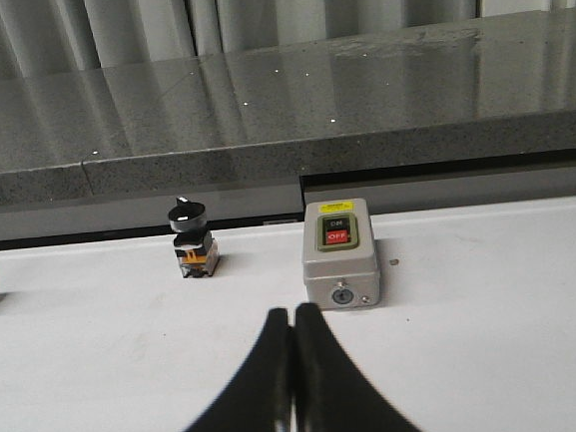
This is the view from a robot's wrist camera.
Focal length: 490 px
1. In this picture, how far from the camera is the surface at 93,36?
104.7cm.
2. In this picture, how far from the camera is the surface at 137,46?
106.4cm.
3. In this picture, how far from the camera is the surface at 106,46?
104.6cm.
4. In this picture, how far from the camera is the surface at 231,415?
7.1cm.
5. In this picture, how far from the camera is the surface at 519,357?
32.6cm.
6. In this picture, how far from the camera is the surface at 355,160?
48.4cm.
